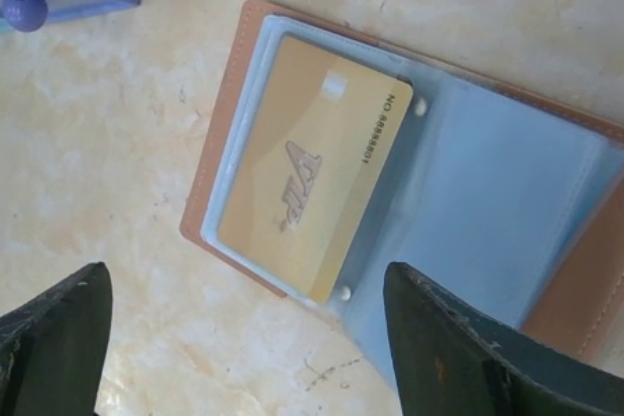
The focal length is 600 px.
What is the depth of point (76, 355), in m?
0.116
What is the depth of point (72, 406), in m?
0.115
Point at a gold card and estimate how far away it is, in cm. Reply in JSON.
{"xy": [330, 111], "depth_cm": 21.1}
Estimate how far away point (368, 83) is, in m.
0.202
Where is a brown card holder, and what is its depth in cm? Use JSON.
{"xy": [595, 276], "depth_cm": 17.8}
